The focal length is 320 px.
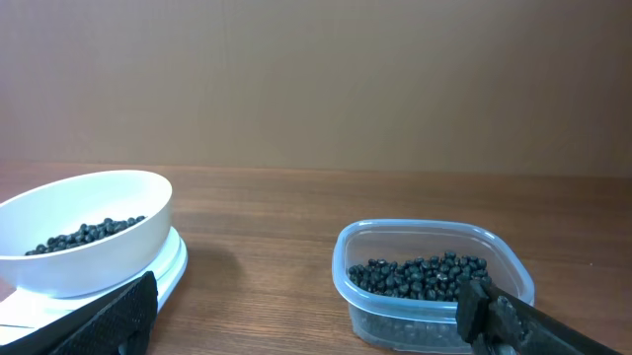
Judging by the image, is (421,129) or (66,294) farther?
(421,129)

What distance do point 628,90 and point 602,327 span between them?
428mm

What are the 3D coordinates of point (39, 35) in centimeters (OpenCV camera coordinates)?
(-49.9, -26.0, 58.1)

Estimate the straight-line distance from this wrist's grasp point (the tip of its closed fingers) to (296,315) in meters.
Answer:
0.244

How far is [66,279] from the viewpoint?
0.262 meters

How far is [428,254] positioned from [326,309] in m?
0.120

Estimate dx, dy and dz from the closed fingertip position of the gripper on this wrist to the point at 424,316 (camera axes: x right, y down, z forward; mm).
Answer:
(81, 67, 137)

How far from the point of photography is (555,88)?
0.525 m

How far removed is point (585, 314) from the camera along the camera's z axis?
1.022 ft

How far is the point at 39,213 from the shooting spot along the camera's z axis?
34.3 cm

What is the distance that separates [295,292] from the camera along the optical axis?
0.343m

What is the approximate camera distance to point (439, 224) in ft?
1.075

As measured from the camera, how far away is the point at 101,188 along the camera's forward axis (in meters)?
0.383

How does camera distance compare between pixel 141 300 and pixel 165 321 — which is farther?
pixel 165 321

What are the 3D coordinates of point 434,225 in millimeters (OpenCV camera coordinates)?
(124, 50, 327)

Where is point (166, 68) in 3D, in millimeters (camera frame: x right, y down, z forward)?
(-268, -198, 582)

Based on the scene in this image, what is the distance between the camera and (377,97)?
0.564m

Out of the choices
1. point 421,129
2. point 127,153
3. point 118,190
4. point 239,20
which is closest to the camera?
point 118,190

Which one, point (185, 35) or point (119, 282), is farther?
point (185, 35)

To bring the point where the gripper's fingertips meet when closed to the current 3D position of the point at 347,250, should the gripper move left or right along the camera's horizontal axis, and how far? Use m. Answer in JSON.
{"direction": "right", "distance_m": 0.033}

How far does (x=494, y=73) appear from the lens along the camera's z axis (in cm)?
52.5

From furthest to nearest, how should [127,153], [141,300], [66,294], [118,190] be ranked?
1. [127,153]
2. [118,190]
3. [66,294]
4. [141,300]

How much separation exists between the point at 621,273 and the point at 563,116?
290 mm

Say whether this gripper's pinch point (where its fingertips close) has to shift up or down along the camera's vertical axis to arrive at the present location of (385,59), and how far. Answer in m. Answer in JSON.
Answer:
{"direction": "up", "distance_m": 0.232}

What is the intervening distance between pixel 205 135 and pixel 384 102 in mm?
348

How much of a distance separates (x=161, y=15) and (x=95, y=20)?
125 millimetres

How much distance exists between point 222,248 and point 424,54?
0.434 meters
